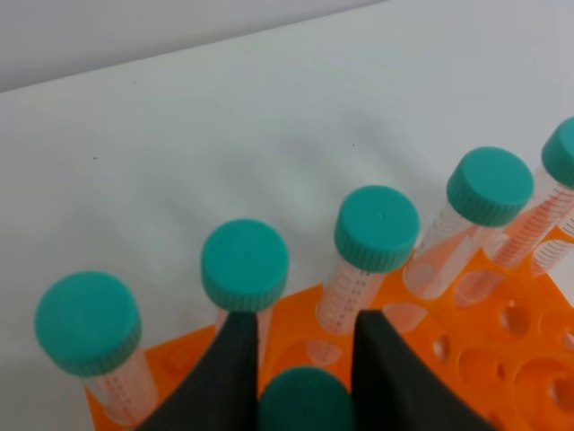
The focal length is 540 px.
Where in the image do you see a test tube, and how far from the camera (in cm)?

(x=305, y=400), 10.8 centimeters

Is the spot at (x=322, y=272) more distant from the camera than 10 centimeters?

yes

Which is the closer of the two, the spot at (x=462, y=269) or the spot at (x=368, y=153)?

the spot at (x=462, y=269)

